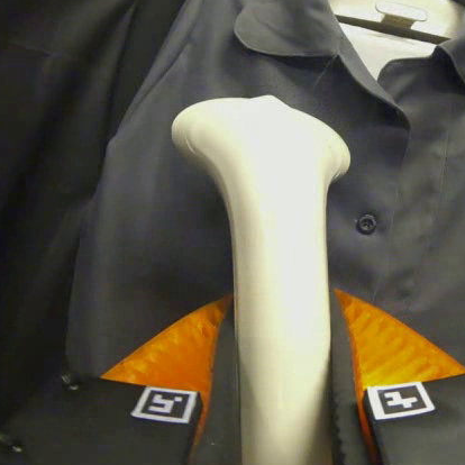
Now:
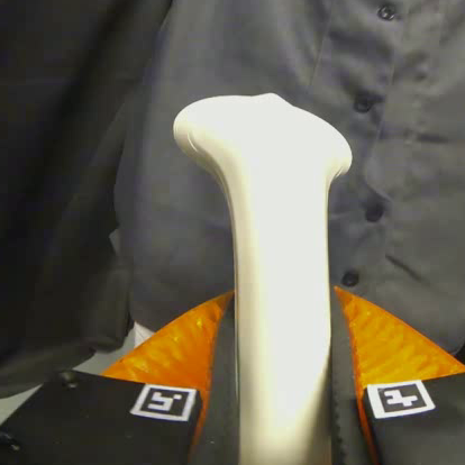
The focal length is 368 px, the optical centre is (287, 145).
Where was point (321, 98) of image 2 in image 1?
hidden
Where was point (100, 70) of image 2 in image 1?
[34, 187]
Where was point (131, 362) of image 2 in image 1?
on the gripper
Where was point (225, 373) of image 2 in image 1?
on the gripper
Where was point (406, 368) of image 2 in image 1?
on the gripper
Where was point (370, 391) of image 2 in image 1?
on the gripper
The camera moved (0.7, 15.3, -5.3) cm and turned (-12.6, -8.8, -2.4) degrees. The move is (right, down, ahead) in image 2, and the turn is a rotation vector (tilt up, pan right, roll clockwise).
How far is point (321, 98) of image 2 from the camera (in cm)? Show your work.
Same point in image 1: hidden, so can't triangulate
Depth ≈ 32.8 cm
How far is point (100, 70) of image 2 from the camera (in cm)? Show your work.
Same point in image 1: (34, 187)
Lens distortion: too large to triangulate
Depth ≈ 88.6 cm
